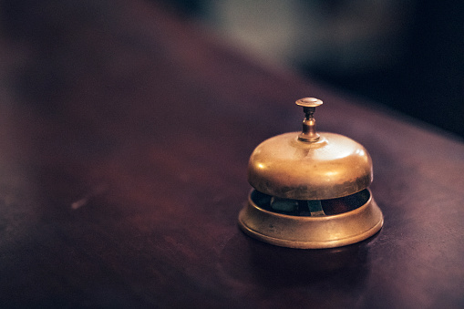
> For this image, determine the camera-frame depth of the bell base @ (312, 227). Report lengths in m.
I'd estimate 0.452m.
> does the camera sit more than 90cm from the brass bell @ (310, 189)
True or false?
False.
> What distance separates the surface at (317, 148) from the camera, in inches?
It's about 18.3in away.
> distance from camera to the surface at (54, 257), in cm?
Maybe 45.5cm.
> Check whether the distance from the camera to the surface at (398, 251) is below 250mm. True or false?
False.
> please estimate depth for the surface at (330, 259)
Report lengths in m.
0.437m, roughly.
